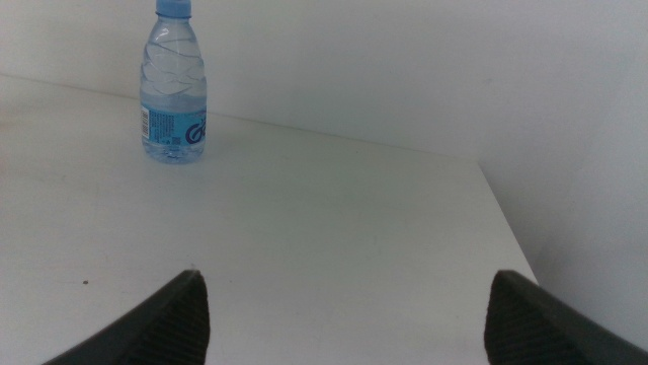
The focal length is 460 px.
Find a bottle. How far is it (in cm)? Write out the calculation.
Location: (172, 76)
Opposite edges: (141, 81), (206, 81)
Apparent size = 206 - 141 = 65 px
Real size ≈ 6.4 cm
Depth = focal length × real size / apparent size = 460 × 6.4 / 65 = 45.3 cm
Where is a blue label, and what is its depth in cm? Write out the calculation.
Location: (169, 128)
Opposite edges: (171, 144), (174, 112)
Apparent size = √((174 - 171)² + (144 - 112)²) = 32 px
Real size ≈ 3.5 cm
Depth = focal length × real size / apparent size = 460 × 3.5 / 32 = 50.3 cm
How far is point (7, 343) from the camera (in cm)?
27.7
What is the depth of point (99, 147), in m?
0.49
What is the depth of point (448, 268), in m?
0.43
